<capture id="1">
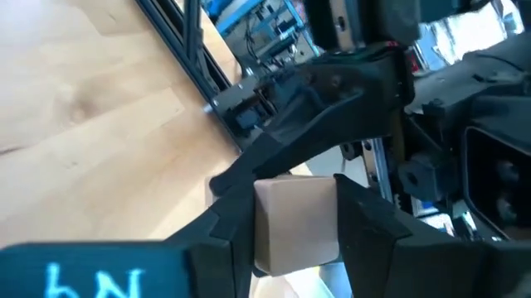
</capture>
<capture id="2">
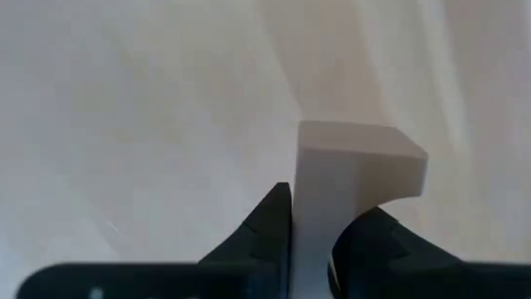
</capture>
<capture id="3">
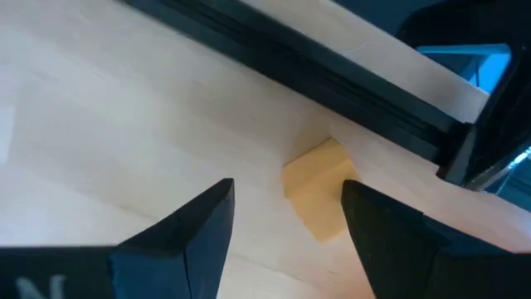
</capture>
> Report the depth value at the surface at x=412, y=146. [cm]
10.3 centimetres
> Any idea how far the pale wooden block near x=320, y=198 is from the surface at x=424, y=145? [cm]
4.4 centimetres
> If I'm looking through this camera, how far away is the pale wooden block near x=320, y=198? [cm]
10.8 centimetres
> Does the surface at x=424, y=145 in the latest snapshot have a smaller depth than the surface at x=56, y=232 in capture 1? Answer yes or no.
yes
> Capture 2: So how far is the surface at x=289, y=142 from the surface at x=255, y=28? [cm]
6.5 centimetres
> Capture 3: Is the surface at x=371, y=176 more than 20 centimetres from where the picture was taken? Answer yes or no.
no
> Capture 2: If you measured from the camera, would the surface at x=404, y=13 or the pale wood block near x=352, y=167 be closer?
the pale wood block near x=352, y=167
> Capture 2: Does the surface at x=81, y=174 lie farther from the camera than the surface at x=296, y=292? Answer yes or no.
yes
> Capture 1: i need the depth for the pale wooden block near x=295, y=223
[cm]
9.4 centimetres
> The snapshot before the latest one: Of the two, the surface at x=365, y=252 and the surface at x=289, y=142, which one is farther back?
the surface at x=289, y=142
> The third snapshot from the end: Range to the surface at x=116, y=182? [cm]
29.7 centimetres
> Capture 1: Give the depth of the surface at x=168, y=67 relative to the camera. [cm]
43.9 centimetres
